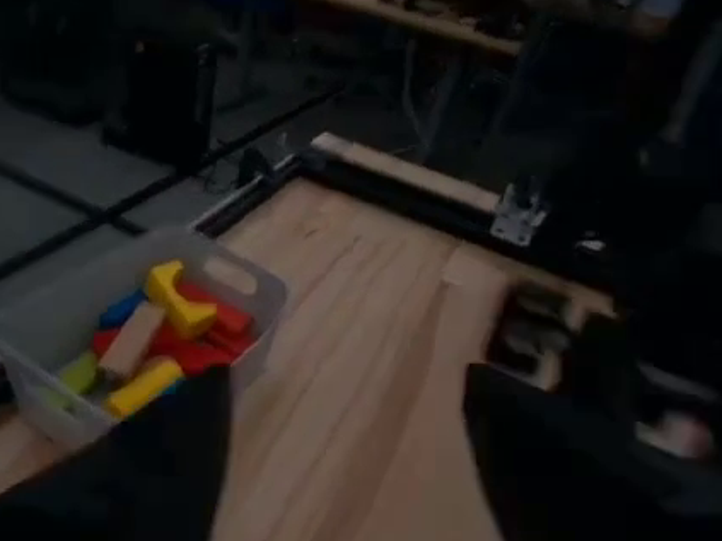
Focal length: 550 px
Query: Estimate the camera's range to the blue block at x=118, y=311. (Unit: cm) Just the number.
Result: 46.4
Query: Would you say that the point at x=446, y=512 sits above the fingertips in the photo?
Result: no
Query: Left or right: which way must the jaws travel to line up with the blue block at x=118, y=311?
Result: left
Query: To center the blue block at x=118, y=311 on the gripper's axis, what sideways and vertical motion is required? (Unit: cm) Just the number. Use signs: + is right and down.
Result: -16.6, 11.4
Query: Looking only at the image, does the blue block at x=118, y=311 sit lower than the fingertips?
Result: no
